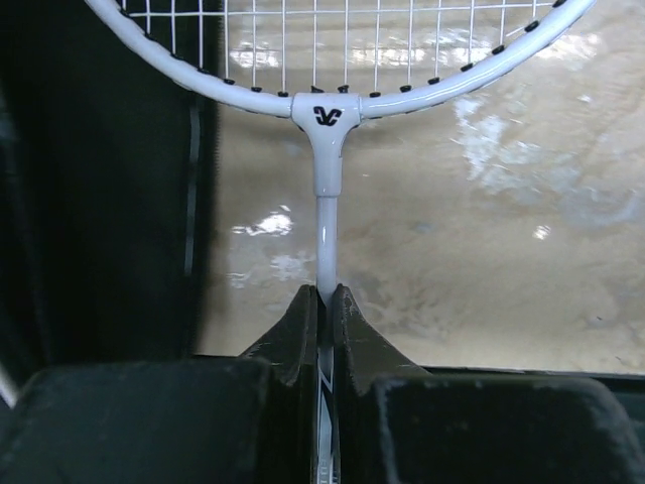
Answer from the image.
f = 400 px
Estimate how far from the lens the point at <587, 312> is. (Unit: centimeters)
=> about 18.0 centimeters
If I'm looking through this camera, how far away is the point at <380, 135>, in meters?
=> about 0.172 meters
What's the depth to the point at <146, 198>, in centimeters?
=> about 19.1 centimeters
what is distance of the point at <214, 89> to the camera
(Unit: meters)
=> about 0.122 meters
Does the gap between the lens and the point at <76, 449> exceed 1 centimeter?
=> yes
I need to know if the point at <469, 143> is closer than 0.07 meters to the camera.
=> no
